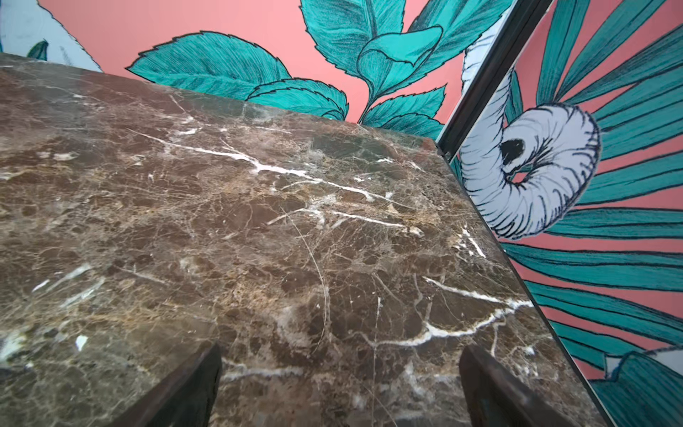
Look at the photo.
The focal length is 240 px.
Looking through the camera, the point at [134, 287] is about 17 cm away.
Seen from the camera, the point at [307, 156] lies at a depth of 31 cm.
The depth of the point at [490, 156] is 40 cm.
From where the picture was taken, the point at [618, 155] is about 24 cm away.
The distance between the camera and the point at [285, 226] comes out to 23 cm.
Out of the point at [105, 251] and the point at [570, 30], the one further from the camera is the point at [570, 30].
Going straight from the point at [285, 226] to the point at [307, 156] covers 12 cm.
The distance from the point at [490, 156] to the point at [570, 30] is 16 cm.
